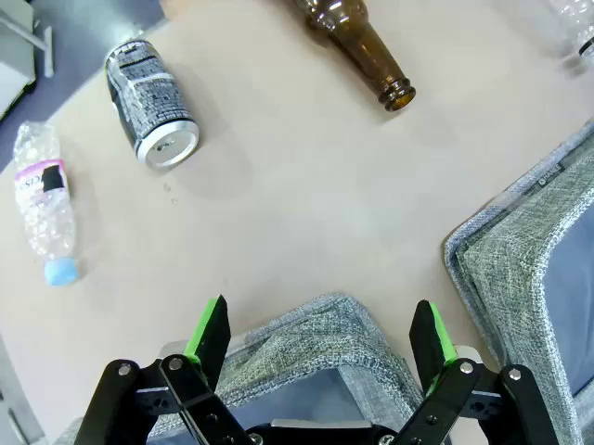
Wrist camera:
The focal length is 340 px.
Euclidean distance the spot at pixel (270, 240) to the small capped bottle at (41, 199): 21.1 cm.
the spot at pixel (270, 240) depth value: 24.7 cm.
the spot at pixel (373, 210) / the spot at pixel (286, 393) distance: 14.9 cm.
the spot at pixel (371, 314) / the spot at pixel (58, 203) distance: 28.1 cm.
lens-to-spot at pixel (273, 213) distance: 24.8 cm.
